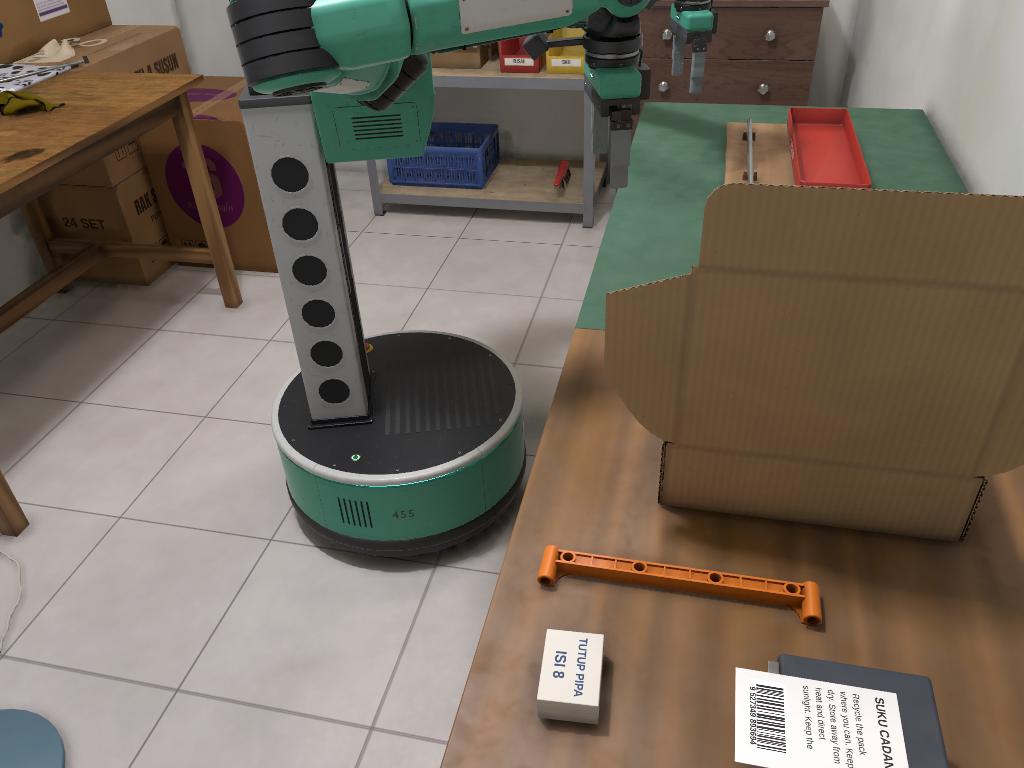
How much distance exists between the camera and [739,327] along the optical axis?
2.386 feet

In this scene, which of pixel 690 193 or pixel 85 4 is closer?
pixel 690 193

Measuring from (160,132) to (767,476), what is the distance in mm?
2580

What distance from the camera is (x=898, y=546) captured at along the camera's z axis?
0.81 meters

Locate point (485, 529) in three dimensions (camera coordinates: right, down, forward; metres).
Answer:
(-0.061, 0.337, 1.899)

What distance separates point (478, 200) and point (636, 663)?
269.4 centimetres

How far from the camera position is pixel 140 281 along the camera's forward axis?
2.93 metres

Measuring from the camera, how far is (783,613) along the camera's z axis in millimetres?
753

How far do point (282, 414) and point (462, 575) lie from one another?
0.54 metres

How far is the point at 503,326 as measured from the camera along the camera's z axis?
2.62 metres

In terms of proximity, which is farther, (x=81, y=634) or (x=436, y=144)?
(x=436, y=144)

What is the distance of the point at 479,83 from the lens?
9.678 feet

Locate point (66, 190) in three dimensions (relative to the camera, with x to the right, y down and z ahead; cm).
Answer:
(-150.7, -65.5, 277.1)

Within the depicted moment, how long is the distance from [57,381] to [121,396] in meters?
0.25

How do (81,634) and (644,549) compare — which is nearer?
(644,549)

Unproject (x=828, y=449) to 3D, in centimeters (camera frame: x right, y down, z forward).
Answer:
(30.2, 6.3, 78.2)

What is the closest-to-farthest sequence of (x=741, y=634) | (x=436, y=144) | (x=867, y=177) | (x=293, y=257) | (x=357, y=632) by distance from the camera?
(x=741, y=634), (x=867, y=177), (x=293, y=257), (x=357, y=632), (x=436, y=144)

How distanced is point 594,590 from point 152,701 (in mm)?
1171

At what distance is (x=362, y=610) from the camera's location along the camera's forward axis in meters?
1.72

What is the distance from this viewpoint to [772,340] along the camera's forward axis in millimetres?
728

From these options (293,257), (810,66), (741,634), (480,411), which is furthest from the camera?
(810,66)

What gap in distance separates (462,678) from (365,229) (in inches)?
82.96

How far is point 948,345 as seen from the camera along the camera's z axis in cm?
69.3
